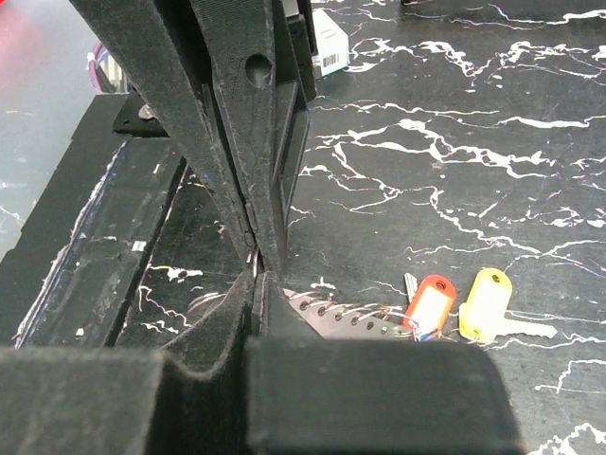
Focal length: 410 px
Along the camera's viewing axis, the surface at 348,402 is 31 millimetres out.
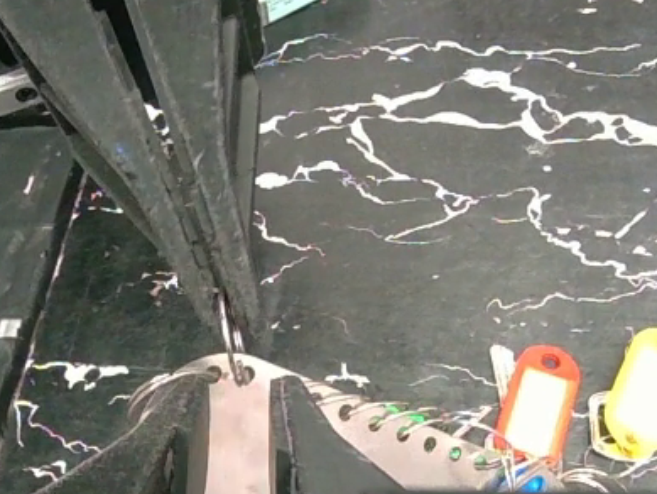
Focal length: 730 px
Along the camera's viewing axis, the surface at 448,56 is 360 millimetres out.
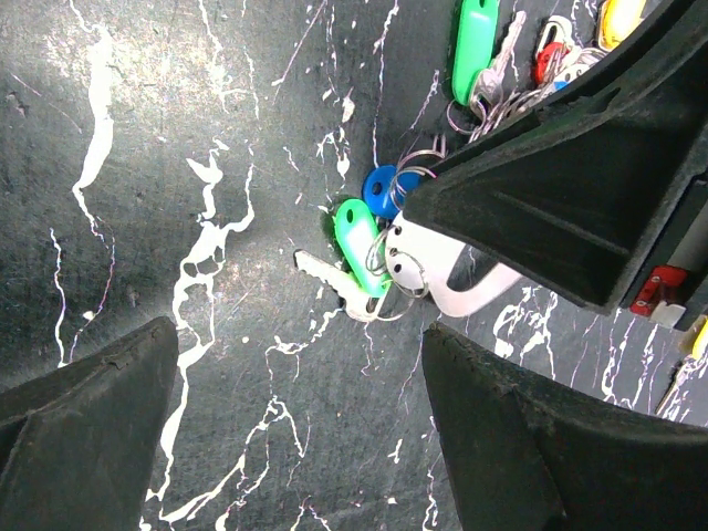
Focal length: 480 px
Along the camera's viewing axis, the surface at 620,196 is 150 millimetres out.
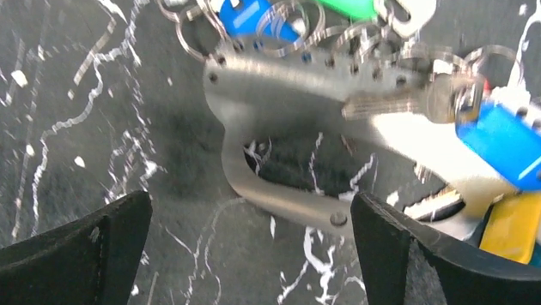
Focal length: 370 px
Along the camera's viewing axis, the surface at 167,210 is 188 millimetres out.
